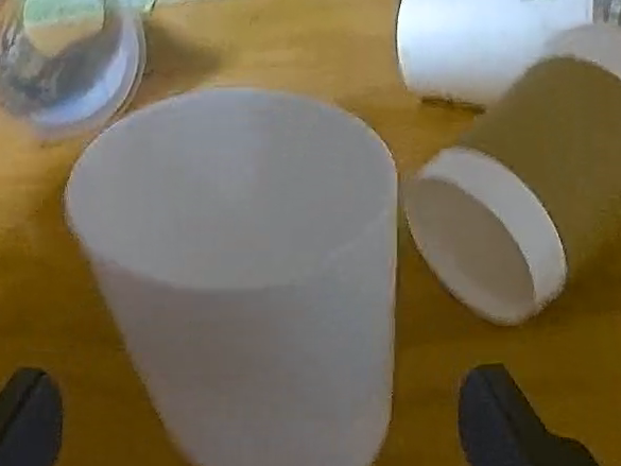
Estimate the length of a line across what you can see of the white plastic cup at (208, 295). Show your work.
Actual span: about 5.3 cm
Edge pixels: (102, 292), (393, 301)
Span in the image = sqrt((393 - 102)^2 + (301 - 292)^2) = 291 px
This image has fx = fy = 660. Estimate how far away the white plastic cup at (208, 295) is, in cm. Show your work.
Distance from the camera = focal length * actual span / span in the image = 660 * 5.3 / 291 = 12.0 cm
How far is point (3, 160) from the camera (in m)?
0.311
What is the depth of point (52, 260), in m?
0.246
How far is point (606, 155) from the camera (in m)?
0.165
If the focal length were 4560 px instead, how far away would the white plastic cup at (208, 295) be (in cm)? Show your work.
Distance from the camera = focal length * actual span / span in the image = 4560 * 5.3 / 291 = 83.1 cm
